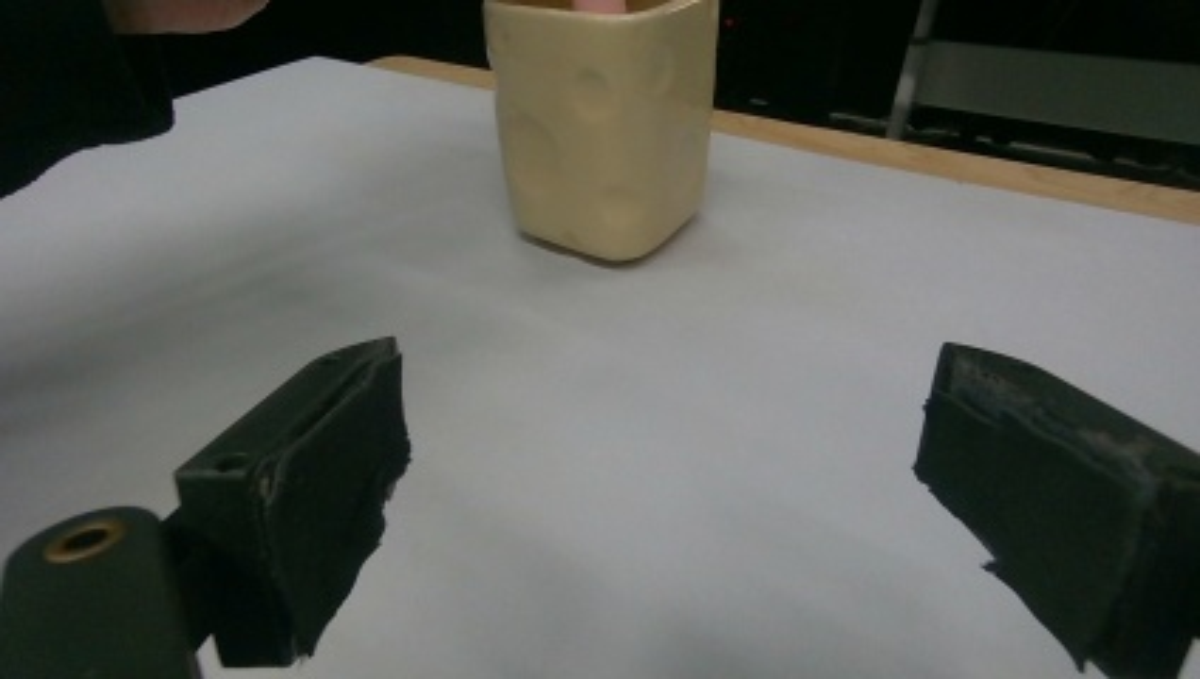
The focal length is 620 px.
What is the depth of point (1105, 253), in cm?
29.0
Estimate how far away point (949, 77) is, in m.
1.461
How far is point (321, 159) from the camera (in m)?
0.413
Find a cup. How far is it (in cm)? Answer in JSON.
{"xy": [604, 128], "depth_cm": 24.7}
